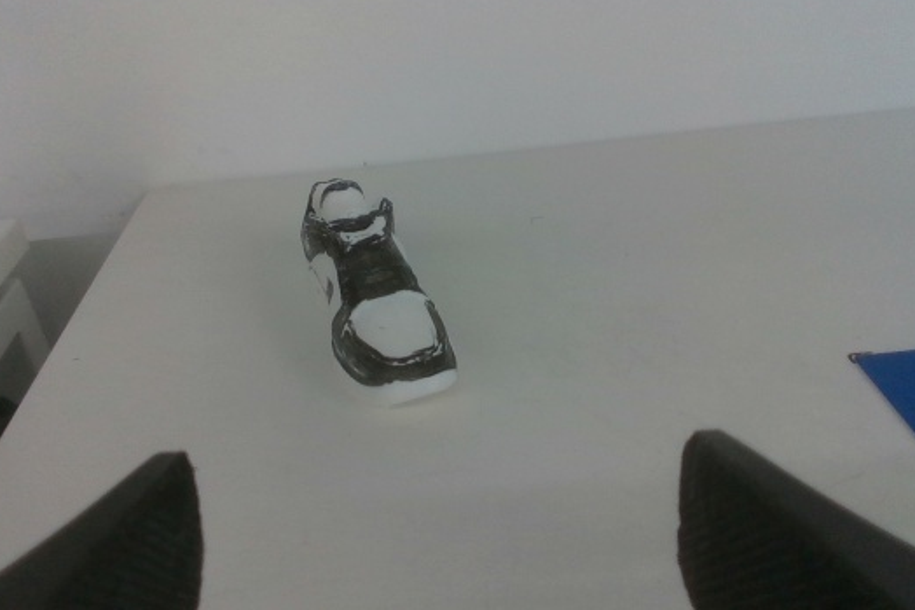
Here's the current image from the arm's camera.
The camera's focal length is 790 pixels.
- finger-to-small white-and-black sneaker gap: 26 centimeters
